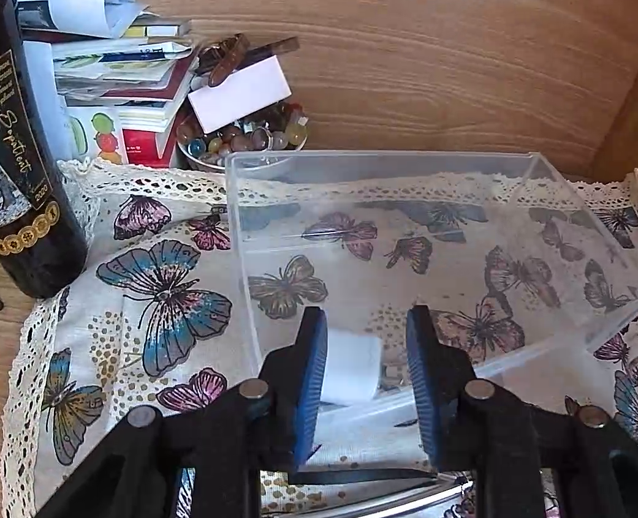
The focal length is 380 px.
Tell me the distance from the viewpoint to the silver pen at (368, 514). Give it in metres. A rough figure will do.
0.15 m from the camera.
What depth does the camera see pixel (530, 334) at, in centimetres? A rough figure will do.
Pixel (530, 334) sits about 24 cm away.
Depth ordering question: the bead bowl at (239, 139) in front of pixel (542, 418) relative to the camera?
No.
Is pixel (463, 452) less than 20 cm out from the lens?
Yes.
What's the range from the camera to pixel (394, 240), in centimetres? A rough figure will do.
29 cm, roughly.
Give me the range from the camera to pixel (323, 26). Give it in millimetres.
It's 279 mm away.
